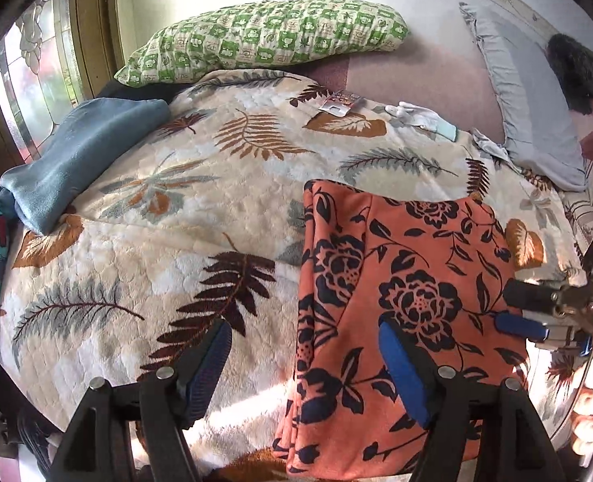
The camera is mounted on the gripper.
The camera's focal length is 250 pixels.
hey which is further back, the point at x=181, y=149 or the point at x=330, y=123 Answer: point at x=330, y=123
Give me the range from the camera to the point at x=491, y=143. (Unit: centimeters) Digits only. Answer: 42.9
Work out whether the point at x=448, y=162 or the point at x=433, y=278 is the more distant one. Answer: point at x=448, y=162
